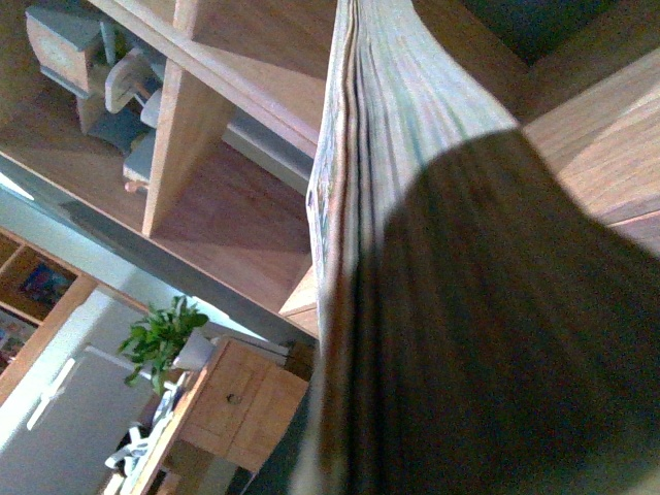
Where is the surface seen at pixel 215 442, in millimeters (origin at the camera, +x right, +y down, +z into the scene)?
(-459, 758, 1625)

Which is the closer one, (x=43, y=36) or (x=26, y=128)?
(x=43, y=36)

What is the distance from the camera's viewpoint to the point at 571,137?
390mm

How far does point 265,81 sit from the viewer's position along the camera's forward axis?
1.210 feet

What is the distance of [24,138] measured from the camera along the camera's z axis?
84.4 centimetres

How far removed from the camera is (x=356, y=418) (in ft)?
0.220

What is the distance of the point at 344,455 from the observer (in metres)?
0.065

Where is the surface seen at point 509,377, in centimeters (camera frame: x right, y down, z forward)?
(3.3, 2.3, 7.4)

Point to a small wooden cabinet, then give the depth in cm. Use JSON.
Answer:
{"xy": [231, 402], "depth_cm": 168.7}

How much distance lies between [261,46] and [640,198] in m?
0.330

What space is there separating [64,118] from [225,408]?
4.042 feet

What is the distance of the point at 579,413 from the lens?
76mm

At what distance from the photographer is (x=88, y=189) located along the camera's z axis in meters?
0.867

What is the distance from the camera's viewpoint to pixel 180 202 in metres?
0.949

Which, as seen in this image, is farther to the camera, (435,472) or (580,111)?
(580,111)

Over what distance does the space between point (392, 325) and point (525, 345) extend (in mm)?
28

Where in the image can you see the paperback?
(344, 197)

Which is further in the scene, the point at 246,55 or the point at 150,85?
the point at 150,85

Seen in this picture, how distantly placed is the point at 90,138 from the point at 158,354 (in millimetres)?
1053

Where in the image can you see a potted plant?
[160,334]
